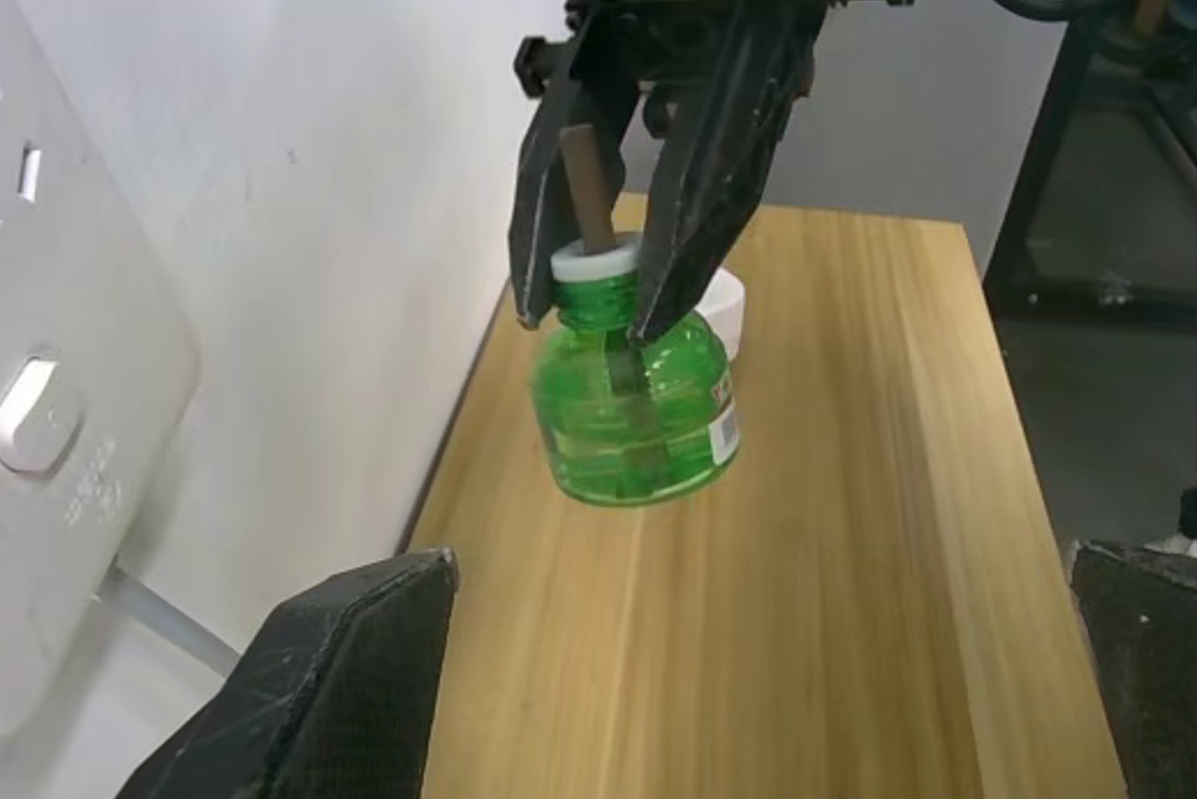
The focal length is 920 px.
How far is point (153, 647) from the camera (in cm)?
22.3
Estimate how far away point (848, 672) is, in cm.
36.3
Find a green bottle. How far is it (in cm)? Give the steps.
Pixel: (635, 418)
Opposite edges: (610, 252), (649, 502)
Span in the image = sqrt((649 - 610)**2 + (502 - 252)**2) = 253 px
Physical span ~ 5.4 cm
Depth = focal length * physical span / span in the image = 920 * 5.4 / 253 = 19.6 cm
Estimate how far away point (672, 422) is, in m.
0.191
